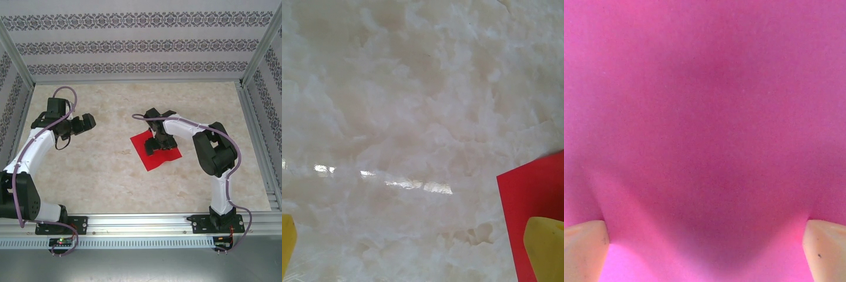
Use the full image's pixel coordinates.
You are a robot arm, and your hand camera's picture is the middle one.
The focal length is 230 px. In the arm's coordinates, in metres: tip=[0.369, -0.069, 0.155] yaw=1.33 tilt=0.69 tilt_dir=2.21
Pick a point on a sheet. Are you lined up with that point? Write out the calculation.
Sheet: pixel (542, 188)
Spot straight below the gripper: (340, 185)
Error right in the image ≈ 0.287 m
Error up in the image ≈ -0.017 m
Image right, in the arm's axes = (cos(yaw), sin(yaw)) = (cos(1.33), sin(1.33)) = (0.238, 0.971)
Image up, in the arm's axes = (-sin(yaw), cos(yaw)) = (-0.971, 0.238)
Move = error right × image right + error up × image up = 0.287 × (0.238, 0.971) + (-0.017) × (-0.971, 0.238) = (0.085, 0.275) m
Goal = tip + move = (0.369, -0.069) + (0.085, 0.275) = (0.454, 0.206) m
Length of the move = √(0.085² + 0.275²) = 0.288 m
Lined up (within 0.02 m)? 0.288 ≥ 0.02, so no
